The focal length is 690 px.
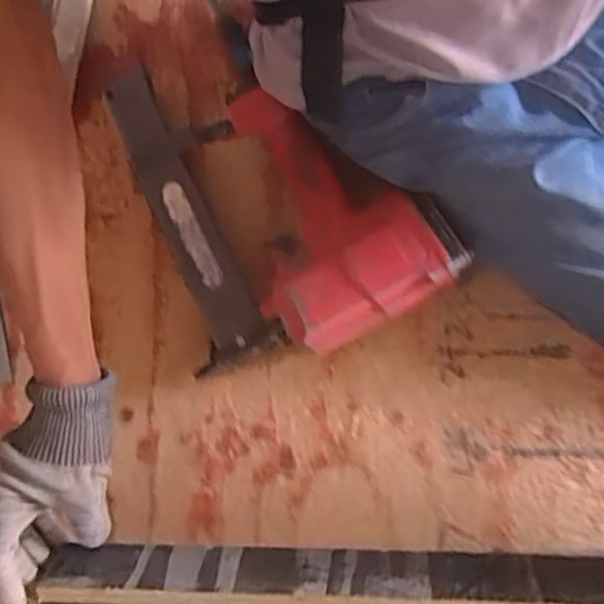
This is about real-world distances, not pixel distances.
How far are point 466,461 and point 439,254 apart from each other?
0.170 metres

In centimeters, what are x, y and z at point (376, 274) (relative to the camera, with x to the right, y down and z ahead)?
(5.8, -2.2, 54.1)

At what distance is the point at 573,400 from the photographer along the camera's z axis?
0.576 m

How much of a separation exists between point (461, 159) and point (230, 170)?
0.236m

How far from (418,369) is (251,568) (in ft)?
0.680

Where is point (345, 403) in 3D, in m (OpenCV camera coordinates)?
(0.037, 0.085, 0.589)

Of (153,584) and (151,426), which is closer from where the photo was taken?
(153,584)

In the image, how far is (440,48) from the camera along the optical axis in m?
0.466

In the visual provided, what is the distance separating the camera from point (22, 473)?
1.580 feet

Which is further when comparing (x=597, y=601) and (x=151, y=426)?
(x=151, y=426)

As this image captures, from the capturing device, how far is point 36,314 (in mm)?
462

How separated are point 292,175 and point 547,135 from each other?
21.7 cm

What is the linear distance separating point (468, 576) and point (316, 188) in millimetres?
322

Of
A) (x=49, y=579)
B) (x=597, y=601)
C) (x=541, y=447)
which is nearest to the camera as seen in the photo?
(x=597, y=601)

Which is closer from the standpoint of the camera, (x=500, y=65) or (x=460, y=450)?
(x=500, y=65)

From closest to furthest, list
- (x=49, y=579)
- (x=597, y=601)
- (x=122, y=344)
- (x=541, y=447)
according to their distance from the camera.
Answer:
(x=597, y=601)
(x=49, y=579)
(x=541, y=447)
(x=122, y=344)

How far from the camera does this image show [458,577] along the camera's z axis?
0.483 m

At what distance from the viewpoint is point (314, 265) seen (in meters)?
0.557

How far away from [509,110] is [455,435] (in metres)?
0.263

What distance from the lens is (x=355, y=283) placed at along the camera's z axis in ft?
1.791

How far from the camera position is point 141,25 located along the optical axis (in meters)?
0.731

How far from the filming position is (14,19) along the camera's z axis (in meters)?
0.383

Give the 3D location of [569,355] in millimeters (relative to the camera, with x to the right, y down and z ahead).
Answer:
(228, 45, 589)
